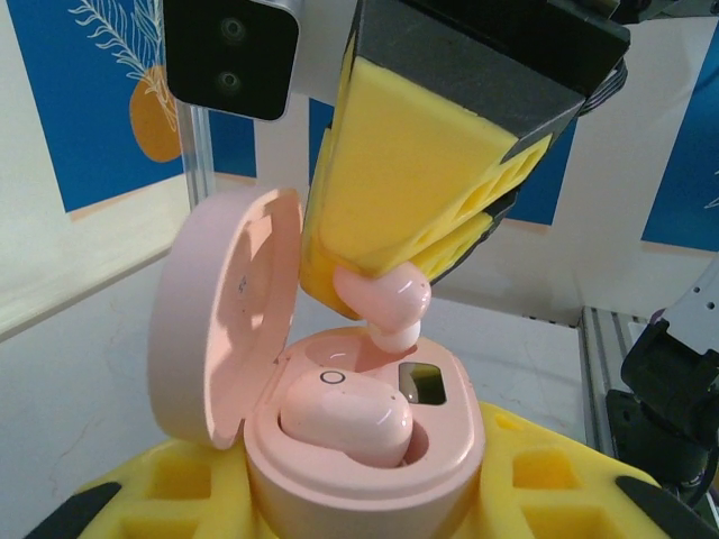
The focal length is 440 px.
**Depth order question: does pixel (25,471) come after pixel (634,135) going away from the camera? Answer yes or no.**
No

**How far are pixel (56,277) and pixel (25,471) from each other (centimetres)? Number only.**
32.9

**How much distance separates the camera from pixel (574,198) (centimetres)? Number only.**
65.2

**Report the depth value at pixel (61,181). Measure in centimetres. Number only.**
62.4

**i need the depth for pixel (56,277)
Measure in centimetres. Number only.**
64.4

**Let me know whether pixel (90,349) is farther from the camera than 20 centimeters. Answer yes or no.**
Yes

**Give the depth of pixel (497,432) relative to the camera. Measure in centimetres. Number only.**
7.3

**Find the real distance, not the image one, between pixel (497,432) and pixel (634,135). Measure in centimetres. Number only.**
66.0

